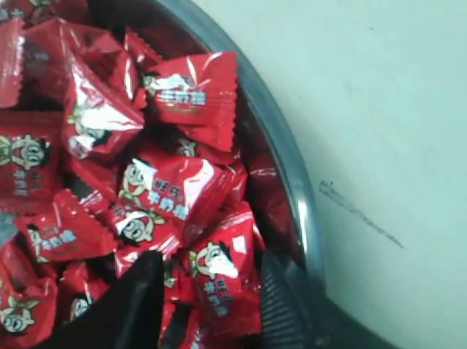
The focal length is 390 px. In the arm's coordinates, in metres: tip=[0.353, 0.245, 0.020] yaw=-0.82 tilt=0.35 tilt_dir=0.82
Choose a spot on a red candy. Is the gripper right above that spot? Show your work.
Red candy: at (66, 233)
Spot straight below the gripper: (213, 268)
Gap right in the picture: about -0.050 m
Gap up in the picture: about 0.011 m
Picture right, in the arm's axes = (cos(yaw), sin(yaw)) = (cos(-0.82), sin(-0.82)) = (0.682, -0.731)
Picture up, in the arm's axes = (-sin(yaw), cos(yaw)) = (0.731, 0.682)
Move = gap right * picture right + gap up * picture up = -0.050 * (0.682, -0.731) + 0.011 * (0.731, 0.682) = (-0.026, 0.044) m
Target = tip + move = (0.353, 0.245) + (-0.026, 0.044) = (0.327, 0.289) m
Length of the move = sqrt((-0.026)^2 + 0.044^2) = 0.051 m
Lined up (within 0.02 m)? 0.051 >= 0.02, so no
